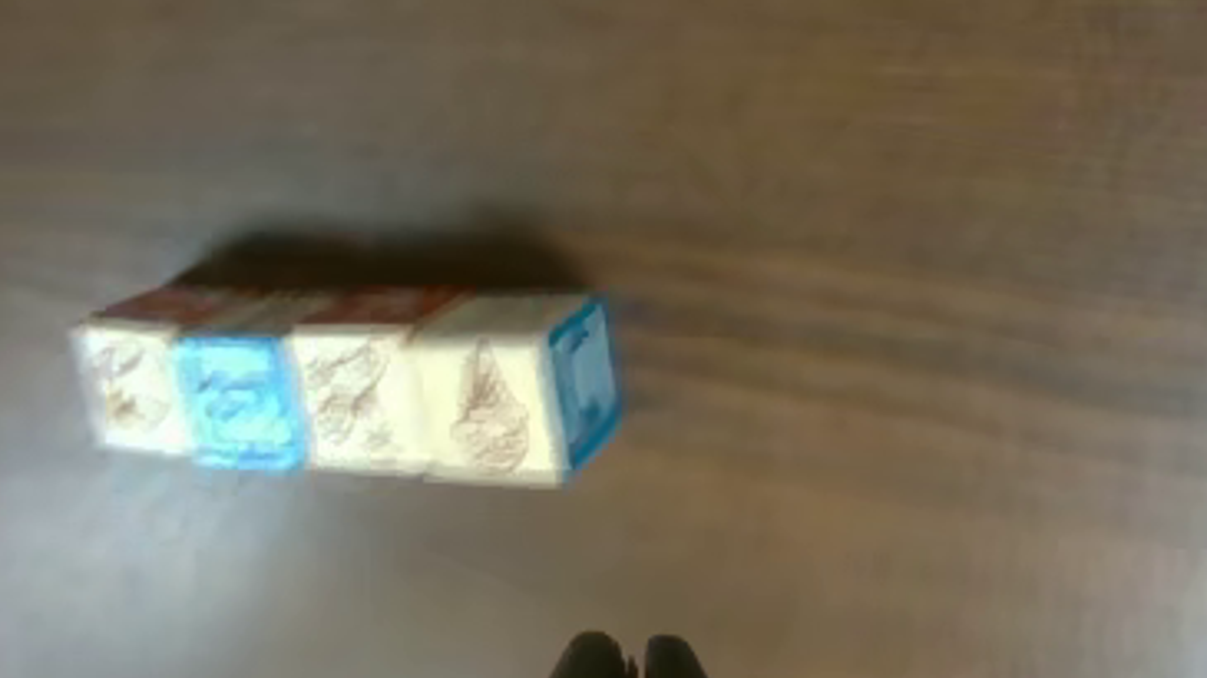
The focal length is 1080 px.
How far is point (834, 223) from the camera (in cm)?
20.5
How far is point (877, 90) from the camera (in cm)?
19.5
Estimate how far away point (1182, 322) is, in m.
0.188
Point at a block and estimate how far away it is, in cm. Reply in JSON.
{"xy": [514, 352], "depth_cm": 20.4}
